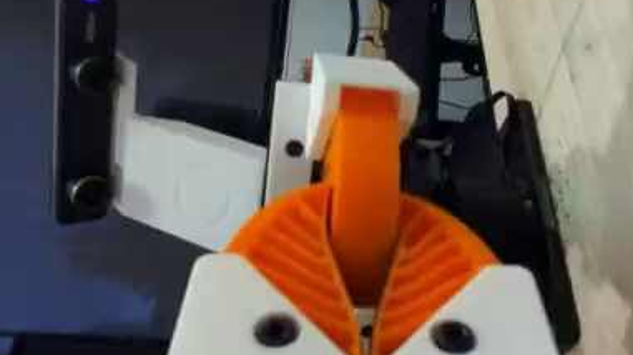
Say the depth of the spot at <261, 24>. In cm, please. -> 269.9 centimeters.
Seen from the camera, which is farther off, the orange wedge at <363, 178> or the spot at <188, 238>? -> The spot at <188, 238>.
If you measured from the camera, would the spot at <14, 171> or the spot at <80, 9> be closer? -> The spot at <80, 9>.
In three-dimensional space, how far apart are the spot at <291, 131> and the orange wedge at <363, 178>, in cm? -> 12.3 centimeters.
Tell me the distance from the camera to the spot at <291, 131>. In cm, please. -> 26.5 centimeters.
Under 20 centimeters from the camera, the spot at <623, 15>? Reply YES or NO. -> NO.
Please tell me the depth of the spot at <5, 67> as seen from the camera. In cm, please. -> 255.3 centimeters.
